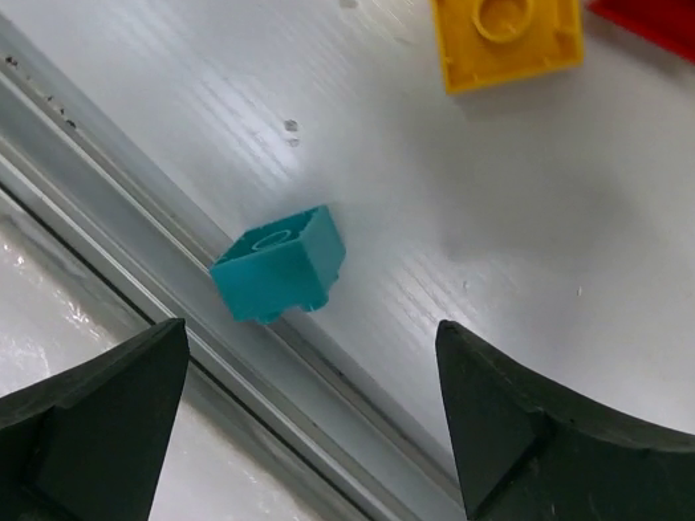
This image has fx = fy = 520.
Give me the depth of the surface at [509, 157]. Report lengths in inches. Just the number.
6.1
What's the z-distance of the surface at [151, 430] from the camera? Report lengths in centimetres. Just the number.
11.9
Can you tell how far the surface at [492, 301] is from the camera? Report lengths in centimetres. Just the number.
17.4
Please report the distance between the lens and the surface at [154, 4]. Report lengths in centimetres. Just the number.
15.4
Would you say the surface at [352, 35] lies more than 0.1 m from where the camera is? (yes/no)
Yes.
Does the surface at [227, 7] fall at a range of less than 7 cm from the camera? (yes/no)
No.
